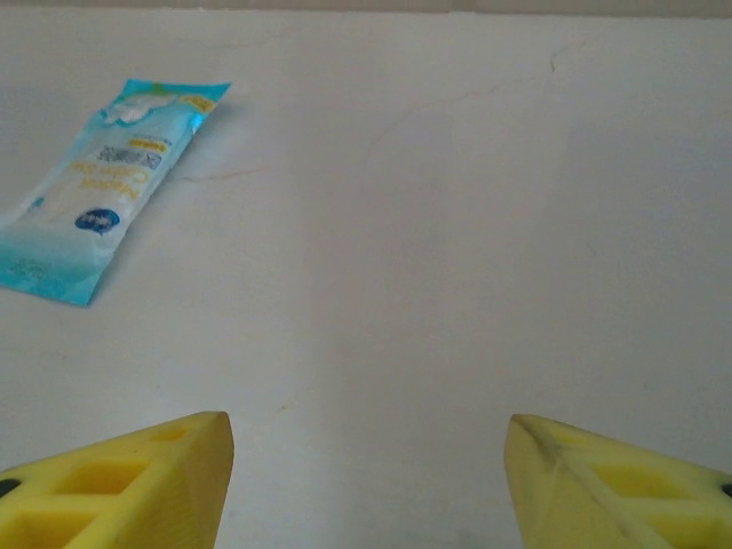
Need the closer of pixel (129, 221) and pixel (199, 403) to the camera.
=> Pixel (199, 403).
distance camera the teal-and-white packet at (109, 189)
=> 26.2 centimeters.
Given pixel (336, 296) and pixel (269, 93), return the one closer to the camera.
=> Pixel (336, 296).
Please verify whether the lens is less than 30 centimeters from pixel (399, 214). Yes or no?
=> Yes.
Please tell me the depth of pixel (215, 288) as seen from the camera.
=> 22.1 centimeters.
